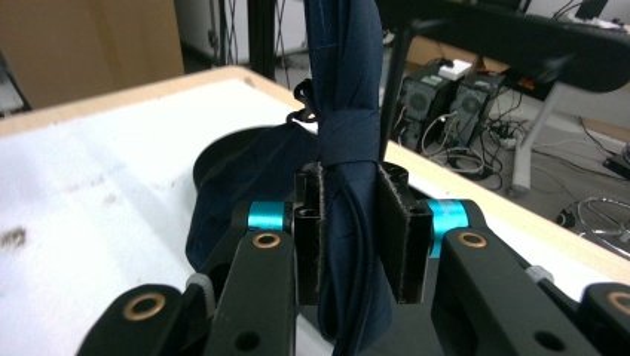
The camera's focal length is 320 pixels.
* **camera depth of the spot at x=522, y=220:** 35.5 cm
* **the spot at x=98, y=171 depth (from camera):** 33.6 cm
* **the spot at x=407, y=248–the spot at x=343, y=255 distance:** 2.1 cm
